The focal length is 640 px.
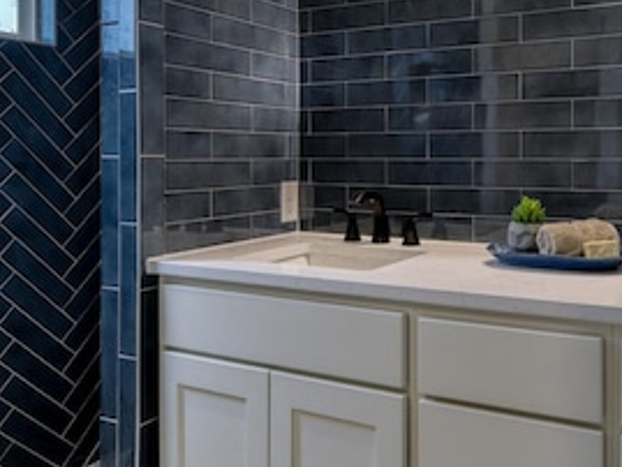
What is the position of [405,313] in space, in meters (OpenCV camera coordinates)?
(0.21, 0.16, 1.36)

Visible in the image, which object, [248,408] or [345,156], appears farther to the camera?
[345,156]

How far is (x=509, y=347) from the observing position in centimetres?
123

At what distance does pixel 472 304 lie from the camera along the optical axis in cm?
126

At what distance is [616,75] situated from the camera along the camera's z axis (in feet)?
5.20

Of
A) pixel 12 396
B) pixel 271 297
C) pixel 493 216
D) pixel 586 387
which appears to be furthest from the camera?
pixel 12 396

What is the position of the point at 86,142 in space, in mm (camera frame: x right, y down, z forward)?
(-848, -379, 2722)

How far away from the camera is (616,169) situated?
5.33 ft

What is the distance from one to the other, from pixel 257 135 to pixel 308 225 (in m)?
0.38

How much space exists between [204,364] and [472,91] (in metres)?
1.05

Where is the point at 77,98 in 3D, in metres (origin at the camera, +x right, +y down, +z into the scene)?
(-0.87, -0.54, 2.66)

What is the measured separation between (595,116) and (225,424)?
124 cm

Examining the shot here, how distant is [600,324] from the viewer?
44.5 inches

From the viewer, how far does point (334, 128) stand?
216 centimetres

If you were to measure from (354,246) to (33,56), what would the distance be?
4.62 ft

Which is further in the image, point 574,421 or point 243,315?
point 243,315

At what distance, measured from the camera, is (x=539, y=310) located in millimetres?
1178

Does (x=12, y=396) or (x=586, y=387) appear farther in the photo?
(x=12, y=396)

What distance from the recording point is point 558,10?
5.45 ft

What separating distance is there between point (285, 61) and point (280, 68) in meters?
0.04

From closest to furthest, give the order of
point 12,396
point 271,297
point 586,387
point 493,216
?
1. point 586,387
2. point 271,297
3. point 493,216
4. point 12,396

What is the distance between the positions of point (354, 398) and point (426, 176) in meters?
0.80

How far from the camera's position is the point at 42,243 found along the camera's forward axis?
2633mm
